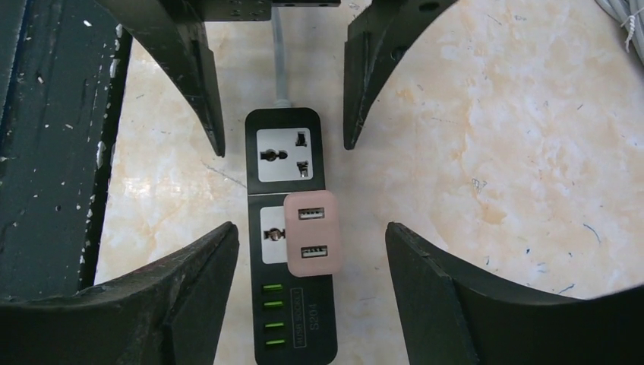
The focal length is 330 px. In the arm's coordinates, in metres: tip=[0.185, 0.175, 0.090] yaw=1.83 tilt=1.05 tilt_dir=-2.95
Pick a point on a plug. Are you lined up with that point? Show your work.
Plug: pixel (314, 245)
Going straight down, the gripper lands at: (311, 230)
Offset right in the image ~ 0.000 m
Offset up in the image ~ -0.006 m
Image right, in the arm's axes = (cos(yaw), sin(yaw)) = (cos(1.83), sin(1.83)) = (-0.256, 0.967)
Image up, in the arm's axes = (-sin(yaw), cos(yaw)) = (-0.967, -0.256)
Move = offset right * image right + offset up * image up = 0.000 * (-0.256, 0.967) + (-0.006) * (-0.967, -0.256) = (0.006, 0.002) m
Target = tip + move = (0.185, 0.175) + (0.006, 0.002) = (0.191, 0.177) m
Distance to move = sqrt(0.006**2 + 0.002**2) = 0.006 m
Lined up (within 0.02 m)? 0.006 < 0.02, so yes
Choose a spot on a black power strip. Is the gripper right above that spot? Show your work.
Black power strip: pixel (294, 307)
Going straight down, the gripper lands at: (311, 230)
Offset right in the image ~ -0.005 m
Offset up in the image ~ -0.043 m
Image right, in the arm's axes = (cos(yaw), sin(yaw)) = (cos(1.83), sin(1.83)) = (-0.256, 0.967)
Image up, in the arm's axes = (-sin(yaw), cos(yaw)) = (-0.967, -0.256)
Move = offset right * image right + offset up * image up = -0.005 * (-0.256, 0.967) + (-0.043) * (-0.967, -0.256) = (0.043, 0.006) m
Target = tip + move = (0.185, 0.175) + (0.043, 0.006) = (0.228, 0.181) m
Distance to move = sqrt(0.043**2 + 0.006**2) = 0.043 m
Lined up (within 0.02 m)? 0.043 >= 0.02, so no
